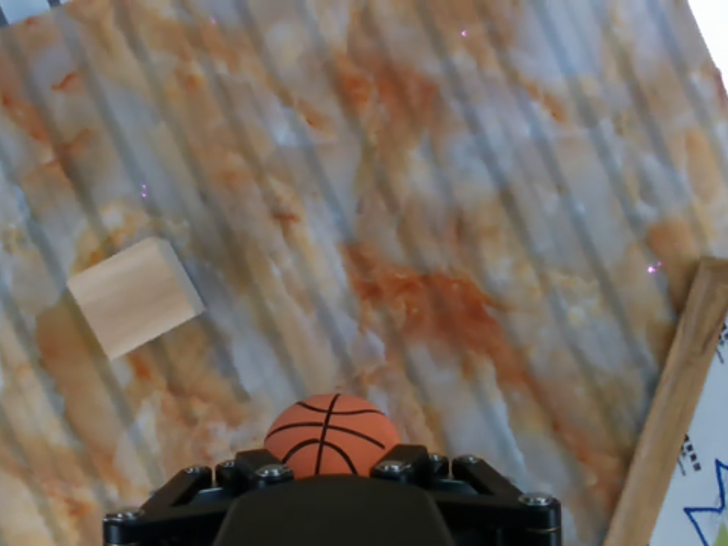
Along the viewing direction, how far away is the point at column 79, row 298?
431 mm
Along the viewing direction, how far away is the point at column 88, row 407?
491 mm
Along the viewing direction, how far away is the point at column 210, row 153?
499 mm
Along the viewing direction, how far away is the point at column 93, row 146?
491 mm
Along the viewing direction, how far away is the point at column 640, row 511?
512 mm
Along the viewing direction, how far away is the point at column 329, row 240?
507 mm
